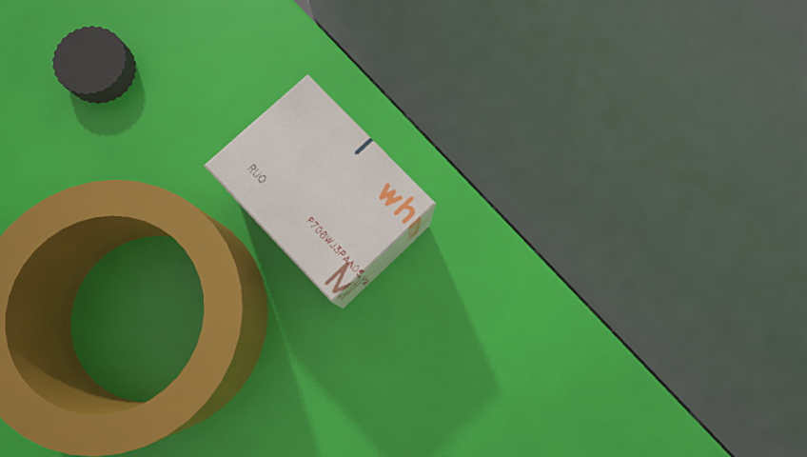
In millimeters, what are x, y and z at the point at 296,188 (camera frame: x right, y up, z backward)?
(-42, 16, -243)

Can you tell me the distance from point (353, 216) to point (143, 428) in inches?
4.39

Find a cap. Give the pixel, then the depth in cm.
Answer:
[94, 65], 29.3 cm

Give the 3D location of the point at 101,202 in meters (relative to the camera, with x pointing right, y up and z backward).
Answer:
(-0.120, 0.010, -0.244)

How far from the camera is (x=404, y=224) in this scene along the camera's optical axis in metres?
0.241

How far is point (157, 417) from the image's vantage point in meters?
0.230

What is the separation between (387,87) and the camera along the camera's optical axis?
126.5 cm

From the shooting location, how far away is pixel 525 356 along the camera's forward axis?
28.2 centimetres

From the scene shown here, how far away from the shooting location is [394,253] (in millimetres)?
270

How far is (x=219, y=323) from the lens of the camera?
236 mm

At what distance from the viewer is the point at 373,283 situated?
0.943ft

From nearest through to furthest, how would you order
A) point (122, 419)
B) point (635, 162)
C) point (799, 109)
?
point (122, 419), point (799, 109), point (635, 162)

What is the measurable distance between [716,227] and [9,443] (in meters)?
0.642

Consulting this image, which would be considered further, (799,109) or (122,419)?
(799,109)

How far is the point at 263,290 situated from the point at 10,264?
99 millimetres

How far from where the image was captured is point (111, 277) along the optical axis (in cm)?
28.7

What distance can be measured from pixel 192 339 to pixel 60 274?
6.2cm

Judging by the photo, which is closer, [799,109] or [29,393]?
[29,393]
